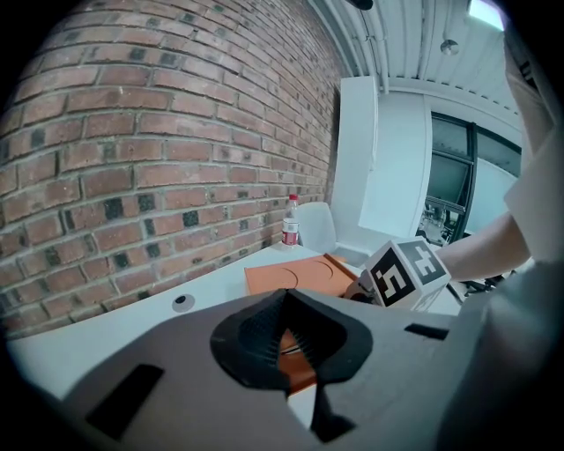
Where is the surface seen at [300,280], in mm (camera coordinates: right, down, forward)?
(38, 130, 289)

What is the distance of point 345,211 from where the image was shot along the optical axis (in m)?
0.977

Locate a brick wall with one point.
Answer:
(131, 131)

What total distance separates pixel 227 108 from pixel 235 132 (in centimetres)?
7.7

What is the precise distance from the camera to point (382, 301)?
0.125 metres

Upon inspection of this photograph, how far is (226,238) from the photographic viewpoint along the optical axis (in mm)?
429

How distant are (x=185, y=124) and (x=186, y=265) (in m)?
0.381

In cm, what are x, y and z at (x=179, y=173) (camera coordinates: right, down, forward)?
(-25.4, -12.2, 26.6)

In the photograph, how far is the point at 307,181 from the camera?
2.583 ft

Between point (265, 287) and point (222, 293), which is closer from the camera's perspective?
point (265, 287)

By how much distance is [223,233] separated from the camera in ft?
1.369

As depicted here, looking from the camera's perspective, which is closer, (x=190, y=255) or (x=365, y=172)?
(x=190, y=255)

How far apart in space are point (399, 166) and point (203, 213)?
236.9cm

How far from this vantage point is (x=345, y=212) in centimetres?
97.4

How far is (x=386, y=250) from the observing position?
0.436ft

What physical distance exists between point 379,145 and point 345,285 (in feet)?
7.341

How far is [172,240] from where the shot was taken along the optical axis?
289 millimetres

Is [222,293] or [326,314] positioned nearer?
[326,314]
